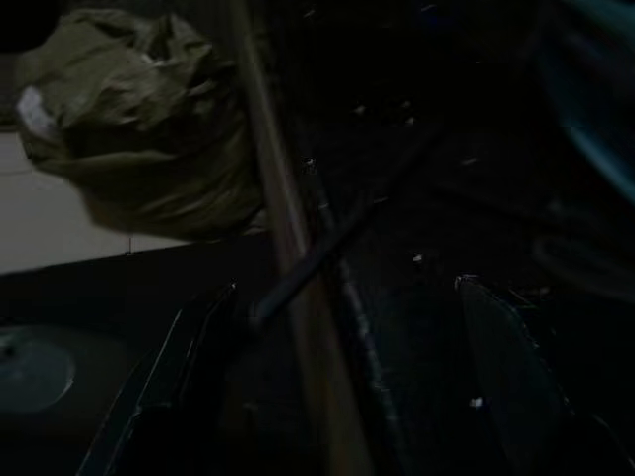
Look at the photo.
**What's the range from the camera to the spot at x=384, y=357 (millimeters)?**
118 millimeters or so.

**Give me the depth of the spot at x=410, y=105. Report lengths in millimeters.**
184 millimeters or so.

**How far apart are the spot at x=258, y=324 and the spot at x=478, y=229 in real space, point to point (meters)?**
I'd say 0.088 meters.

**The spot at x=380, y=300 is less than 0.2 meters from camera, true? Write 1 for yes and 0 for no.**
1

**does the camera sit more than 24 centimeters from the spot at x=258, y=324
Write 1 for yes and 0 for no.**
0

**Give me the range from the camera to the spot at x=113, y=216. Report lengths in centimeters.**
About 101.4 centimeters.

